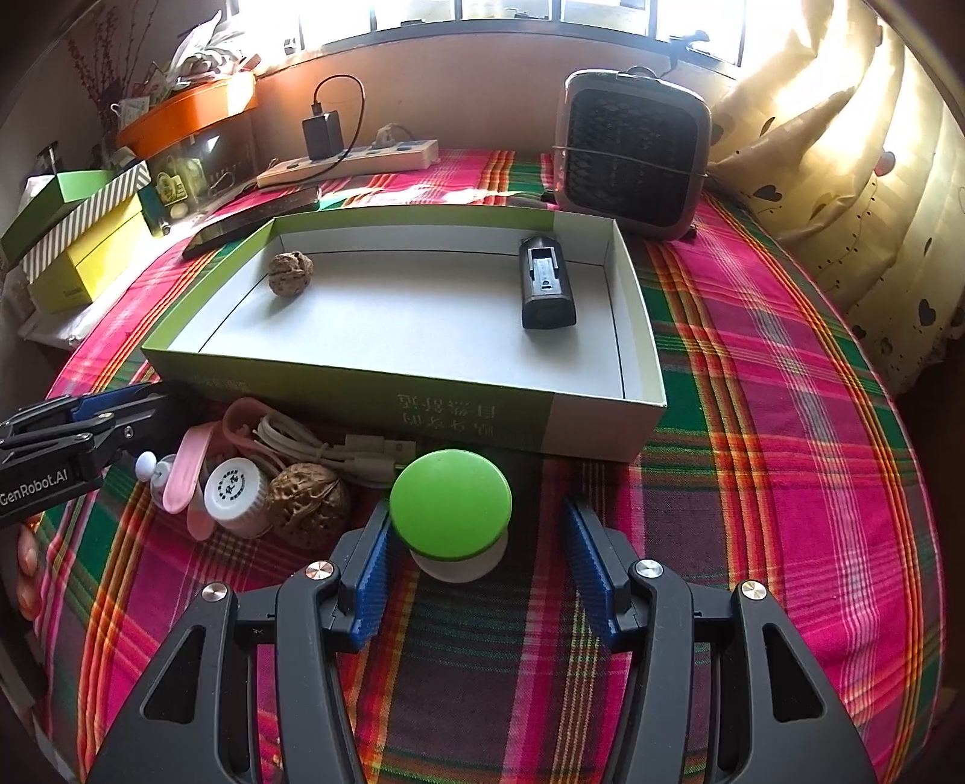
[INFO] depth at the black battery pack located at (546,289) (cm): 17
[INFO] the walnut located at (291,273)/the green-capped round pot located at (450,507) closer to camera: green-capped round pot
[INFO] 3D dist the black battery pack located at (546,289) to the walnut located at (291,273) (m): 0.15
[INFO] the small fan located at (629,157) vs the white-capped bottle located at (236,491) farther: small fan
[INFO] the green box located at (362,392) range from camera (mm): 124
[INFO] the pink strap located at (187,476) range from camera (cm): 11
